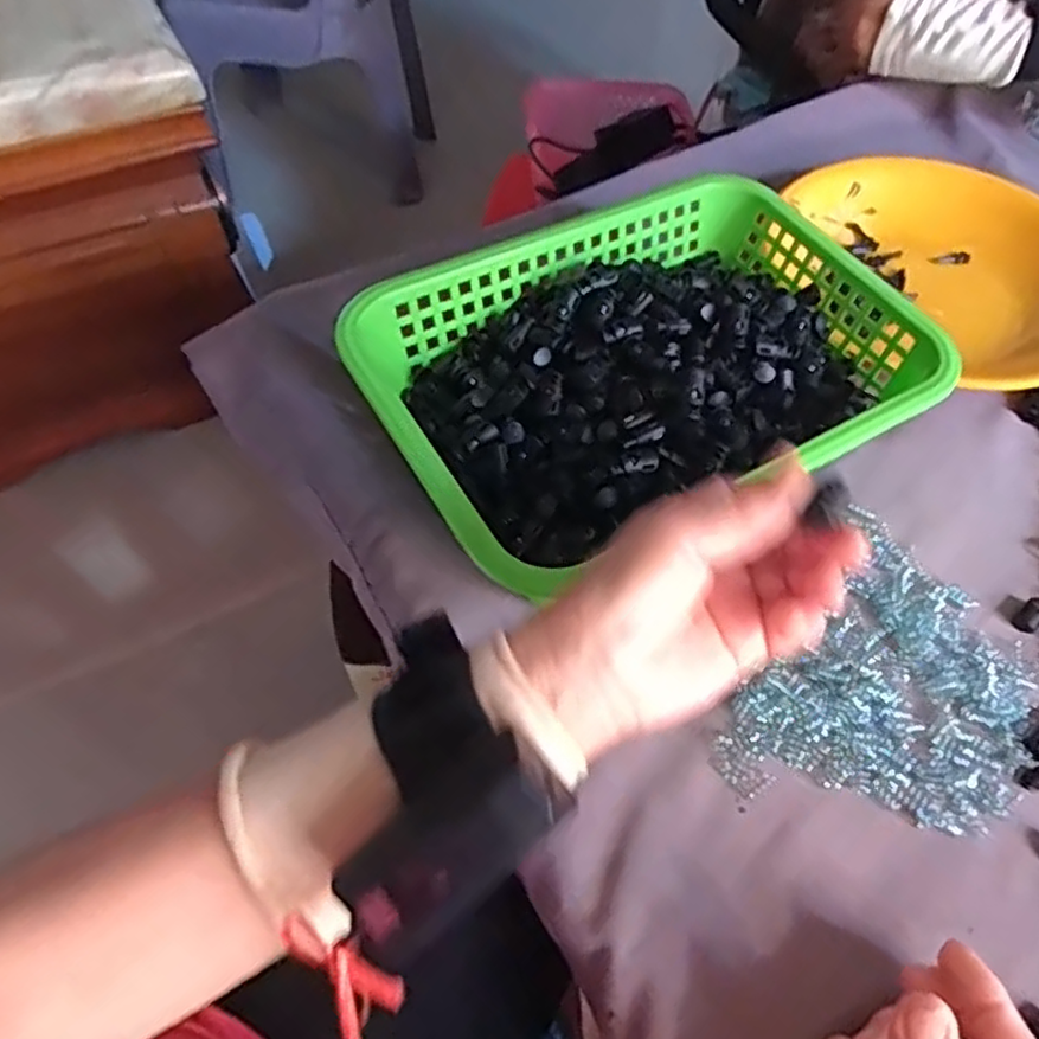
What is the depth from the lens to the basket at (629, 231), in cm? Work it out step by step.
Opposite edges: (415, 479), (867, 265)
Actual size across the line of sight ≈ 28.4 cm
Size in the image = √((867 - 415)² + (479 - 265)²) = 500 px
Focal length ≈ 800 px
Distance = focal length × actual size / size in the image = 800 × 28.4 / 500 = 45.4 cm
